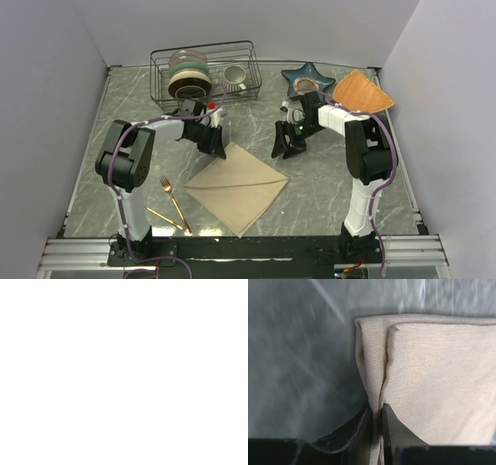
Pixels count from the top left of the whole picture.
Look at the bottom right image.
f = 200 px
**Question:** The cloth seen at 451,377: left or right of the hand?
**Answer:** Right, I think.

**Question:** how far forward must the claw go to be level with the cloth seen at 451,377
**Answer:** About 4.5cm.

